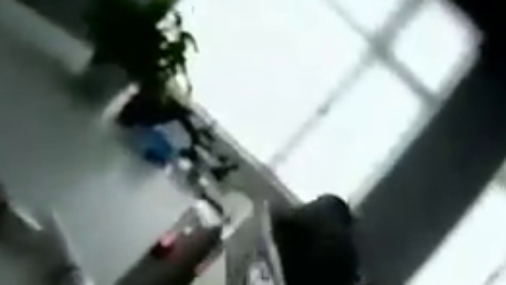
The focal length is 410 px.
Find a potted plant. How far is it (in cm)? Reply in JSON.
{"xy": [138, 37], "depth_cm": 111.5}
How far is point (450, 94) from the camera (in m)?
2.539
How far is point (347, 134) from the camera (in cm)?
252.8
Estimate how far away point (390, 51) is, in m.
2.574
